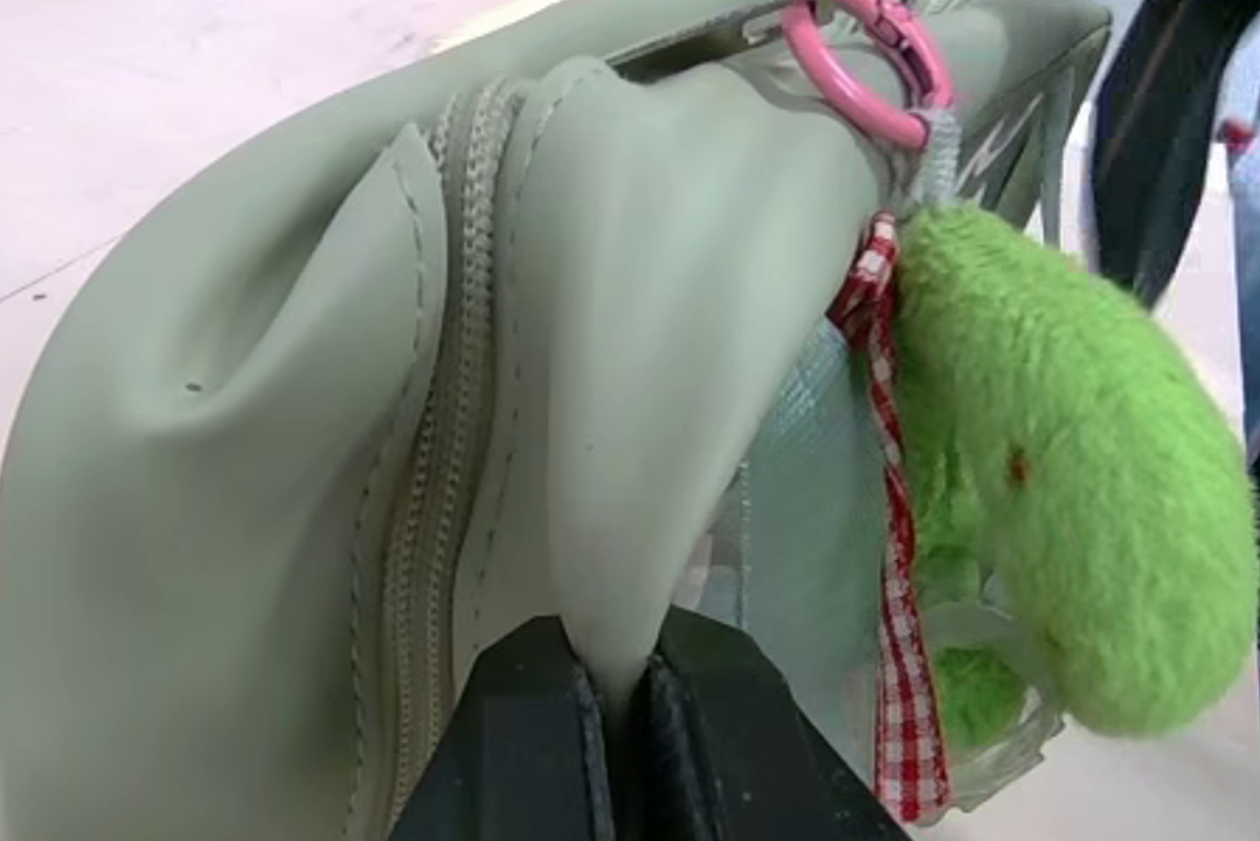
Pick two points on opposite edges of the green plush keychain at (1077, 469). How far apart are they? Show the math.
Physical size ≈ 4.8 cm
Endpoints: (1056, 252), (1103, 733)
Size in pixels = sqrt((1103 - 1056)^2 + (733 - 252)^2) = 483 px
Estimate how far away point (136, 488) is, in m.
0.096
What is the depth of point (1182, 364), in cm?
10.2
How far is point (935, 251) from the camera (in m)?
0.115
